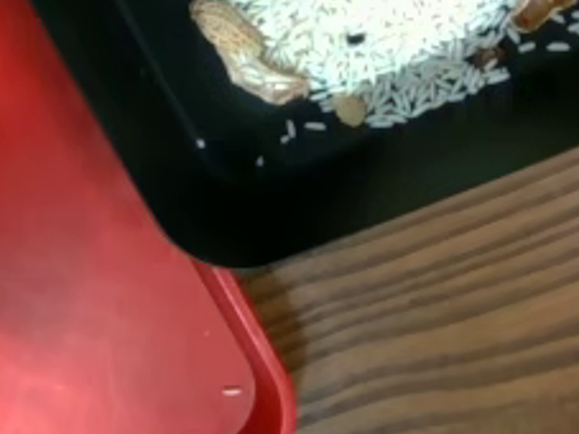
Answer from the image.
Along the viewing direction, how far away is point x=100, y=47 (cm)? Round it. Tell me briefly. Roughly 24cm.
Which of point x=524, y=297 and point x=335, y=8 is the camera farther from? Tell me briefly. Point x=524, y=297 is further away.
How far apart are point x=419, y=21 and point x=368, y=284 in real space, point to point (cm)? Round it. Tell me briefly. Best guess: 9cm.
